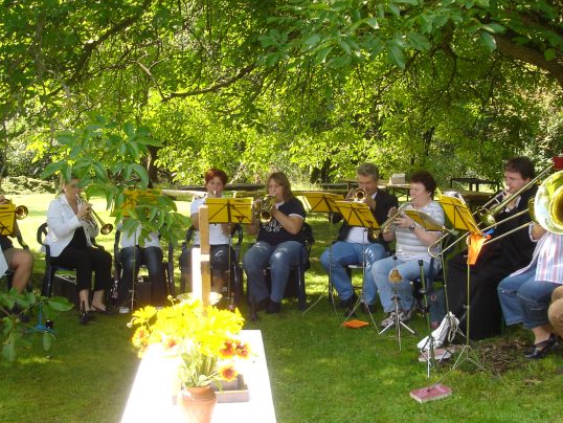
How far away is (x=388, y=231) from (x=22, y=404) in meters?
3.87

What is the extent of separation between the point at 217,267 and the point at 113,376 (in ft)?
7.30

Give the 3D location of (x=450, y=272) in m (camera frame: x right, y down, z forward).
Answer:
(1.60, 0.58, 7.68)

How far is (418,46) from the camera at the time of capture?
218 inches

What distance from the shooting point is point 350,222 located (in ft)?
27.2

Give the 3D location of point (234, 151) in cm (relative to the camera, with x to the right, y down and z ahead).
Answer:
(-88, -114, 1541)

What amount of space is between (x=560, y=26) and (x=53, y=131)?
7.90m

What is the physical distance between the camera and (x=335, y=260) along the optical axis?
874 cm

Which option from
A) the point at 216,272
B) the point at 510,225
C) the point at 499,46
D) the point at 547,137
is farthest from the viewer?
the point at 547,137

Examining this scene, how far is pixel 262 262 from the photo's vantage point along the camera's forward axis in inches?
344

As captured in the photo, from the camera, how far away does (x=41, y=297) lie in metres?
4.82

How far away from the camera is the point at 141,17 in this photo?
31.1 feet

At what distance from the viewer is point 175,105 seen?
1383 cm

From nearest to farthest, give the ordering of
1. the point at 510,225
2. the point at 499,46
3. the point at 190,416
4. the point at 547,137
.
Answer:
the point at 190,416
the point at 510,225
the point at 499,46
the point at 547,137

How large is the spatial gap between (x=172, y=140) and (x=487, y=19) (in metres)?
6.92

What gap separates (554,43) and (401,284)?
3055mm

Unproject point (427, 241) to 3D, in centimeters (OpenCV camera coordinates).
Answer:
(138, 28, 766)

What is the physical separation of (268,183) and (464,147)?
713cm

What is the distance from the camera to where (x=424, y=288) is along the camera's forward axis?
301 inches

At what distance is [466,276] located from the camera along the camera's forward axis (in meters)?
7.46

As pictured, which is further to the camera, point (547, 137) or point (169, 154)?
point (547, 137)

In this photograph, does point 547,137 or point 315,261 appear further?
point 547,137

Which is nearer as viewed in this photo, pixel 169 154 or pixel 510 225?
pixel 510 225
